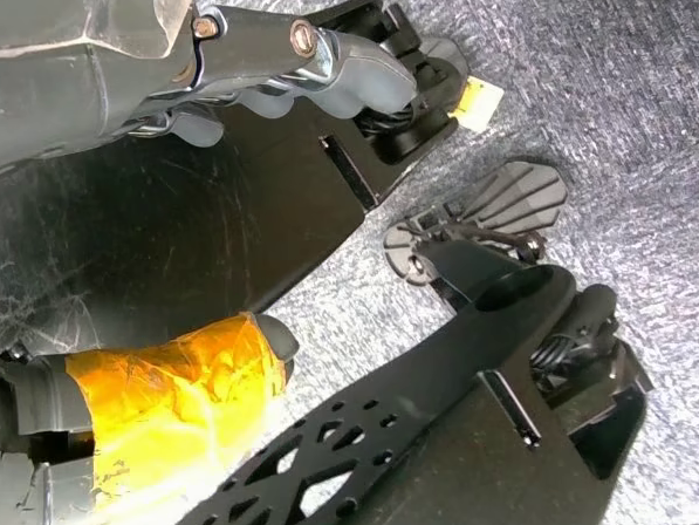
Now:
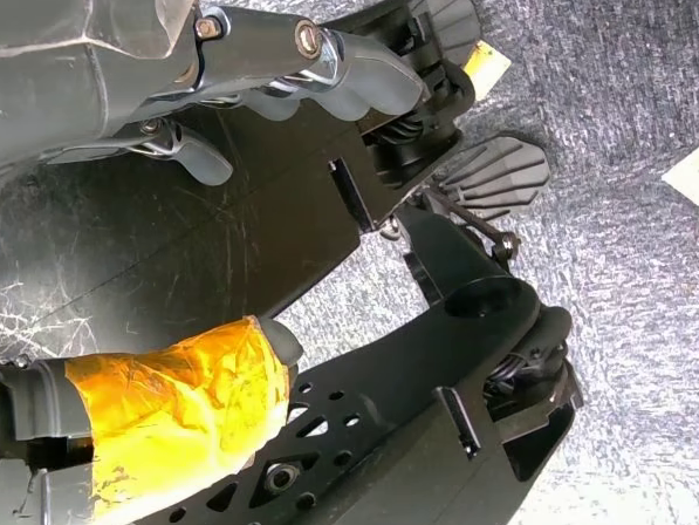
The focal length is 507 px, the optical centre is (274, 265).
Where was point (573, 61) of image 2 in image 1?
[564, 79]
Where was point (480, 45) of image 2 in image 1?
[470, 80]
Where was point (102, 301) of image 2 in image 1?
[96, 276]
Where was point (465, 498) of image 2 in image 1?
[535, 498]
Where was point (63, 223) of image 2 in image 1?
[52, 198]
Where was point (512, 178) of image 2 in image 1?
[529, 202]
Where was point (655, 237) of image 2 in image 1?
[696, 239]
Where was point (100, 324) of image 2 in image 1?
[94, 300]
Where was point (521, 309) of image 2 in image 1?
[557, 287]
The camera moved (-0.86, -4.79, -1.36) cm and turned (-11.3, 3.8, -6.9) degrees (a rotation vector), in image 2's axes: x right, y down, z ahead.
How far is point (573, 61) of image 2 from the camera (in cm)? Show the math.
Same point in image 1: (564, 79)
Lens distortion: small
Corrected for the turn = (564, 79) rotated by (11.3, -3.8, 6.9) degrees = (571, 3)
Parallax in y = 3 - 61 = -58 px
Pixels from centre = 3 - 265 = -262 px
Depth = (focal length · move down - pixels from centre · move ahead) / parallax = (507 · (-4.79) - (-262) · (-1.36)) / (-58) = (-2428.53 - 356.32) / (-58) = -2784.85 / (-58) = 48.0 cm
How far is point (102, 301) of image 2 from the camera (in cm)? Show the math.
Same point in image 1: (96, 276)
Lens distortion: small
Corrected for the turn = (96, 276) rotated by (11.3, -3.8, 6.9) degrees = (59, 149)
Parallax in y = 149 - 301 = -152 px
Pixels from centre = 149 - 265 = -116 px
Depth = (focal length · move down - pixels from centre · move ahead) / parallax = (507 · (-4.79) - (-116) · (-1.36)) / (-152) = (-2428.53 - 157.76) / (-152) = -2586.29 / (-152) = 17.0 cm
